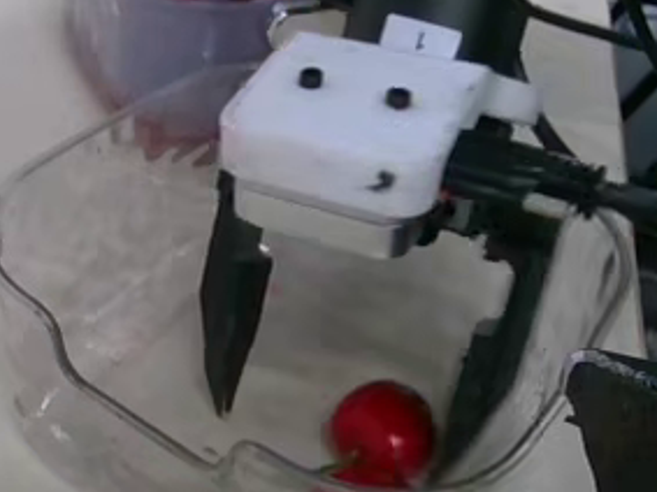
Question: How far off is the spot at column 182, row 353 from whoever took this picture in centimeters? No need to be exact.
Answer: Maybe 30 centimeters.

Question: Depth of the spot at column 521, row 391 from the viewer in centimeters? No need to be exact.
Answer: 27 centimeters from the camera.

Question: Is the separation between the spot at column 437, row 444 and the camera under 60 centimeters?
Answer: yep

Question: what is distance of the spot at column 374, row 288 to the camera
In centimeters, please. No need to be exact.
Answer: Close to 34 centimeters.

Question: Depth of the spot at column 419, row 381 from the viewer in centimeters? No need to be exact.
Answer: 31 centimeters.

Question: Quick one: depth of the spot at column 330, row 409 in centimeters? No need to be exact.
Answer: 29 centimeters.

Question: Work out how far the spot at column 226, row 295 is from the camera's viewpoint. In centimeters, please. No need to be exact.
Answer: Approximately 26 centimeters.

